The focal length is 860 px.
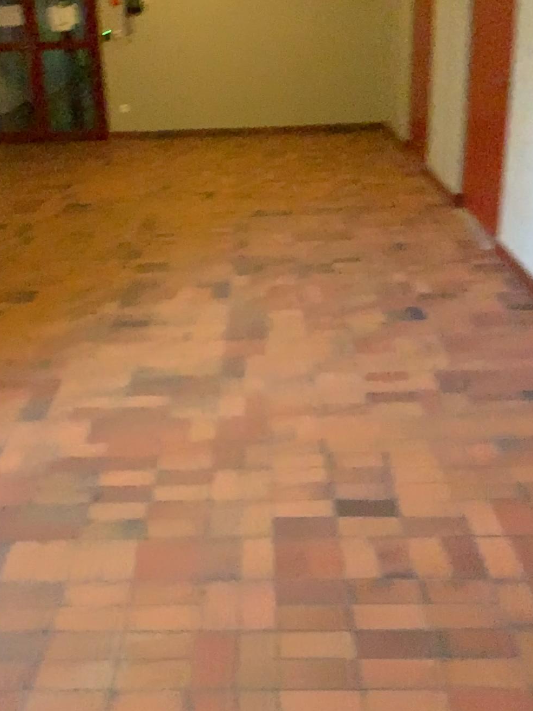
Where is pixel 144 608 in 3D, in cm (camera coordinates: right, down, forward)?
(-33, 69, 236)

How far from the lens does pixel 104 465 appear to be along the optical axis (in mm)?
3057

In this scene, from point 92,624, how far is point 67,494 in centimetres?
67

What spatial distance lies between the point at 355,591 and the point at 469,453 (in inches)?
34.8

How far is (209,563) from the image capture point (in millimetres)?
2544

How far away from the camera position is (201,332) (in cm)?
424

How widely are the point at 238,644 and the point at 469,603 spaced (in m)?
0.63

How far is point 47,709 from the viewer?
2.03 m

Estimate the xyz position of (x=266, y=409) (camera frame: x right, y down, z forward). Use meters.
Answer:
(0.00, 0.21, 3.44)

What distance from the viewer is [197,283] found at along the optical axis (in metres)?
4.95

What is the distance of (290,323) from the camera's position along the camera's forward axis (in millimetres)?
4328

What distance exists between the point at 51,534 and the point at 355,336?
1.95 meters

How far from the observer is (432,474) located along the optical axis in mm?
2984

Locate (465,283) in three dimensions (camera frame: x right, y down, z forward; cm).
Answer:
(111, -40, 488)

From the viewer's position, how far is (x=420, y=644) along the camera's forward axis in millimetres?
2218

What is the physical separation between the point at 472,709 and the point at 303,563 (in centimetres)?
66

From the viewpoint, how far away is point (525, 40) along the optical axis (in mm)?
4467
